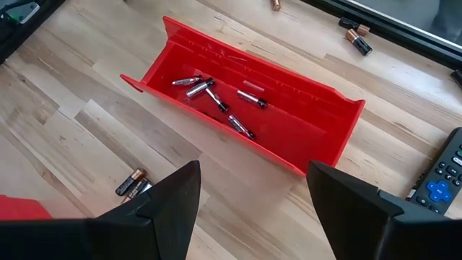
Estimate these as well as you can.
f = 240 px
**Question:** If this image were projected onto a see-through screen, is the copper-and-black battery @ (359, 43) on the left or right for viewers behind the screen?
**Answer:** left

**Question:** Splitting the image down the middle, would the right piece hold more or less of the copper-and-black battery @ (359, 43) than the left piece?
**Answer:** more

